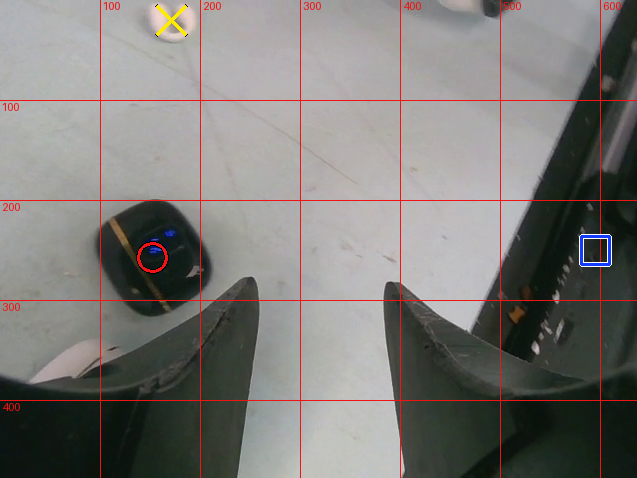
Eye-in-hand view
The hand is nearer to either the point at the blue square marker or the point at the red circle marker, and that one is the point at the red circle marker.
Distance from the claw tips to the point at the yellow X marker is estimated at 205 millimeters.
